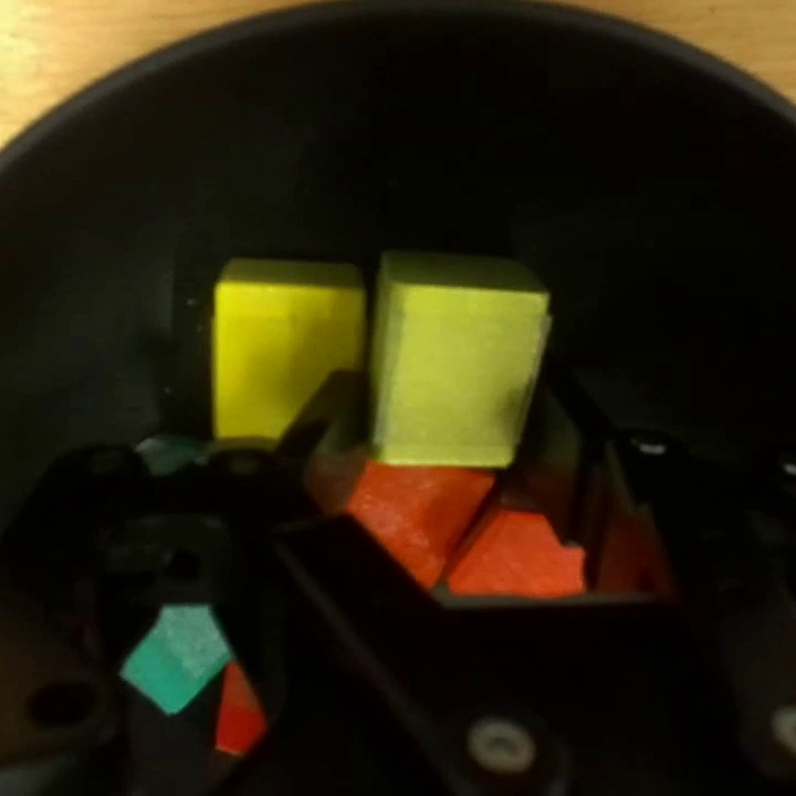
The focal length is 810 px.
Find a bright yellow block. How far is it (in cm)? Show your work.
Pixel: (284, 344)
Edge pixels: (210, 350), (365, 350)
Size in pixels = 365 - 210 = 155 px
Actual size ≈ 3.0 cm
Depth = focal length × actual size / size in pixels = 810 × 3.0 / 155 = 15.7 cm
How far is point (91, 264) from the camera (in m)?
0.152
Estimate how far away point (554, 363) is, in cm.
16.2
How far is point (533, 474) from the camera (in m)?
0.158
